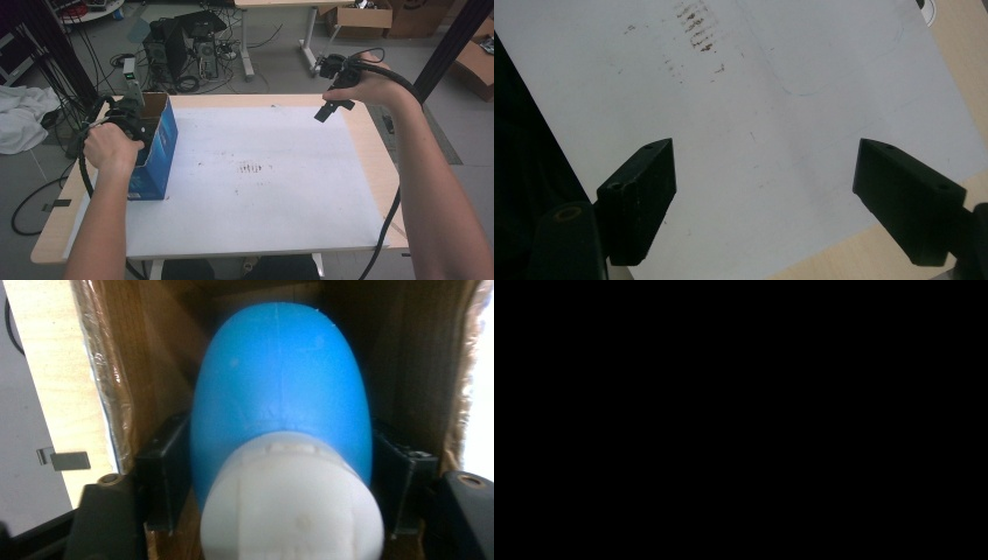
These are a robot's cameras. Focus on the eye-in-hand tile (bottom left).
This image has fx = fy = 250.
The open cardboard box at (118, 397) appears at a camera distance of 76 millimetres.
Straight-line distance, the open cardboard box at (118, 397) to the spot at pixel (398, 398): 92 millimetres.
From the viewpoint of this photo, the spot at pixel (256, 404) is 75 millimetres away.
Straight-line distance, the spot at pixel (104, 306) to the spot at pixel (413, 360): 97 millimetres.
